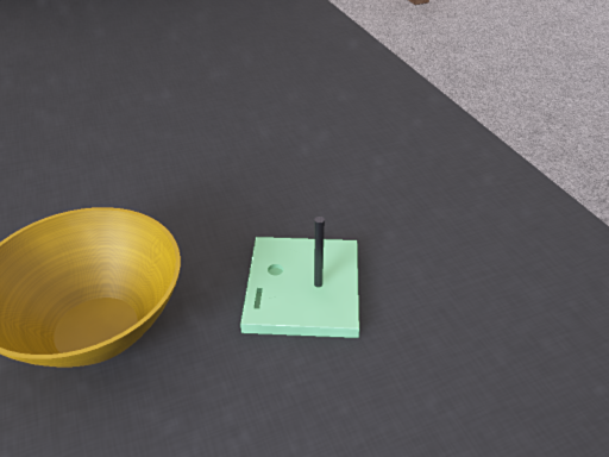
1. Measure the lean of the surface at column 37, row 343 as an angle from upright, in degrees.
About 38 deg.
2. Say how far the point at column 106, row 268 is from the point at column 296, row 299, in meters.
About 0.153m.
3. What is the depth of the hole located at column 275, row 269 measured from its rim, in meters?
About 0.004m.
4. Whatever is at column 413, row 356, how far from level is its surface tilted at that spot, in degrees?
About 0 deg.
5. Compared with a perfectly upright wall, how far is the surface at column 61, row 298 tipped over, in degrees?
About 39 deg.
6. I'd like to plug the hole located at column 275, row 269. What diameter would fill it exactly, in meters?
About 0.013m.
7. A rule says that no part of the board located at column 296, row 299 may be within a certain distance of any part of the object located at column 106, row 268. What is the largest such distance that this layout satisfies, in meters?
About 0.057m.
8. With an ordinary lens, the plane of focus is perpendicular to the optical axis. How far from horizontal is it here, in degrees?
About 49 deg.
